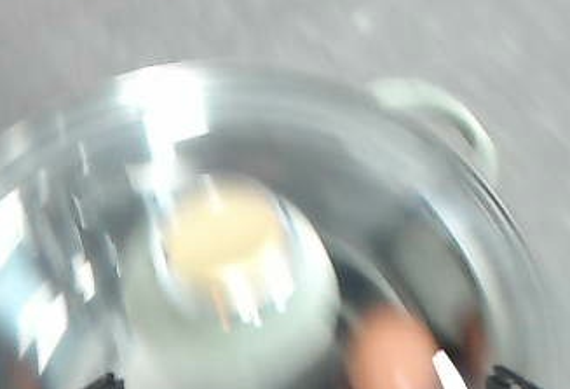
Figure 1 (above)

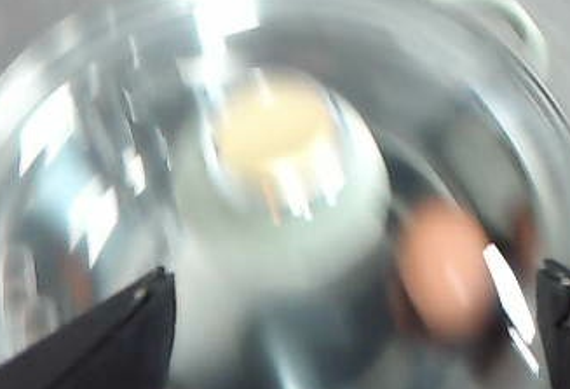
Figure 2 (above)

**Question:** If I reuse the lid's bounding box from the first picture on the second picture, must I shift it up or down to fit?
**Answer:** up

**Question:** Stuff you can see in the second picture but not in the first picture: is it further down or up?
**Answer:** down

